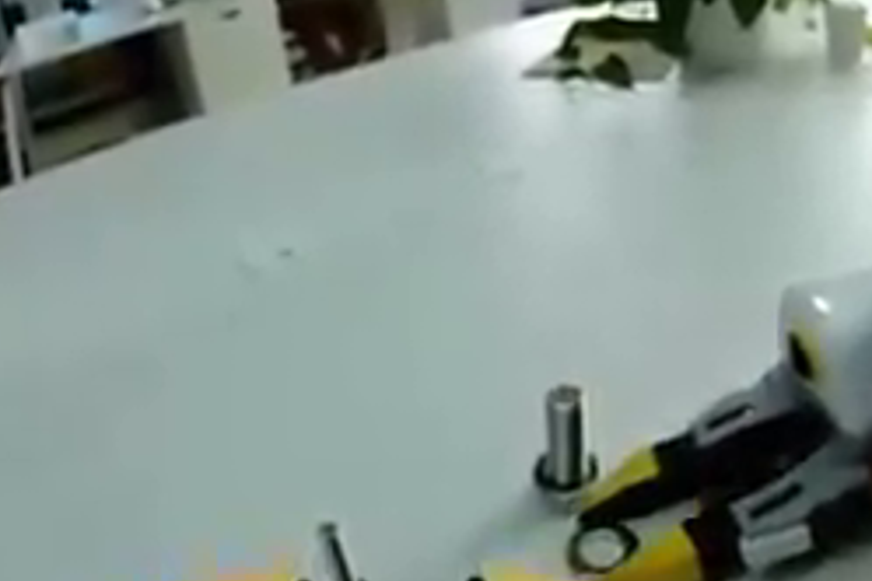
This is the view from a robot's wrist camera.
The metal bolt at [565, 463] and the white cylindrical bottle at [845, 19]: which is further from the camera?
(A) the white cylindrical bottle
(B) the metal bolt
A
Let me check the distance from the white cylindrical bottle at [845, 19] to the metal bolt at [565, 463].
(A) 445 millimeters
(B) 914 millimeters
B
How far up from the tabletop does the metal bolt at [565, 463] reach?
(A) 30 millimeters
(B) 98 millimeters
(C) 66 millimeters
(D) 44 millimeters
C
